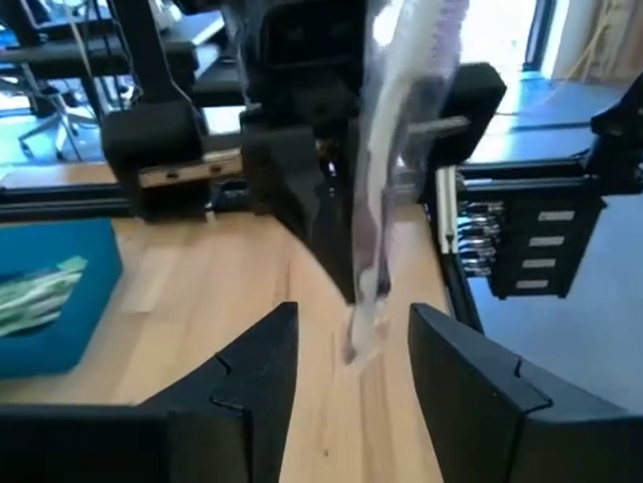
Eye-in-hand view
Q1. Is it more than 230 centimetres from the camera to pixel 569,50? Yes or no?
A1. yes

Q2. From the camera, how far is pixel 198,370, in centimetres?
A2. 6.8 centimetres

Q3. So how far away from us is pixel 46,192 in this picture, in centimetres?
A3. 69.5 centimetres

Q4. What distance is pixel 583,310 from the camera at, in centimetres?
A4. 149.4 centimetres

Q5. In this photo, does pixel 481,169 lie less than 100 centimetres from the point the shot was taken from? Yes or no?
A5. yes

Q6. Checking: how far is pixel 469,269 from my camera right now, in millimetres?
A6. 699 millimetres

